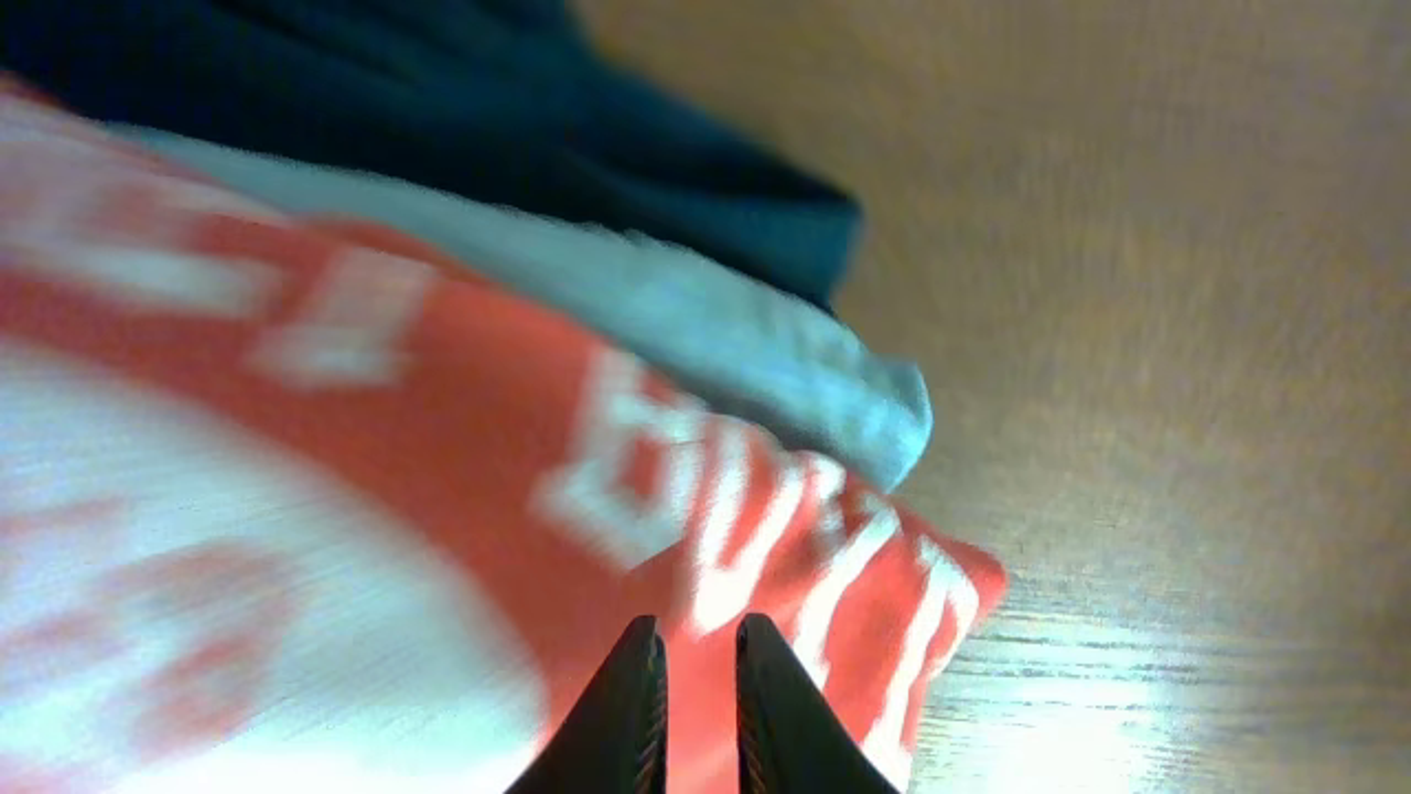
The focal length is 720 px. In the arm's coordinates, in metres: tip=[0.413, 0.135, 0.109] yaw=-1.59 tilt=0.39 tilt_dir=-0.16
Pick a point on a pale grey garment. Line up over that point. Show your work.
Pale grey garment: at (766, 345)
Spot straight below the gripper: (682, 484)
Error right in the image ≈ 0.015 m
Error up in the image ≈ 0.041 m
Image right, in the arm's axes = (cos(yaw), sin(yaw)) = (cos(-1.59), sin(-1.59)) = (-0.019, -1.000)
Image up, in the arm's axes = (-sin(yaw), cos(yaw)) = (1.000, -0.019)
Move = error right × image right + error up × image up = 0.015 × (-0.019, -1.000) + 0.041 × (1.000, -0.019) = (0.041, -0.016) m
Target = tip + move = (0.413, 0.135) + (0.041, -0.016) = (0.454, 0.119) m
Distance to move = √(0.041² + (-0.016)²) = 0.044 m
Lined up before moving (within 0.02 m)? 0.044 ≥ 0.02, so no
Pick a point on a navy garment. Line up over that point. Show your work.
Navy garment: at (453, 95)
Spot straight below the gripper: (682, 484)
Error right in the image ≈ -0.058 m
Error up in the image ≈ 0.102 m
Image right, in the arm's axes = (cos(yaw), sin(yaw)) = (cos(-1.59), sin(-1.59)) = (-0.019, -1.000)
Image up, in the arm's axes = (-sin(yaw), cos(yaw)) = (1.000, -0.019)
Move = error right × image right + error up × image up = -0.058 × (-0.019, -1.000) + 0.102 × (1.000, -0.019) = (0.103, 0.056) m
Target = tip + move = (0.413, 0.135) + (0.103, 0.056) = (0.516, 0.191) m
Distance to move = √(0.103² + 0.056²) = 0.117 m
Lined up before moving (within 0.02 m)? 0.117 ≥ 0.02, so no
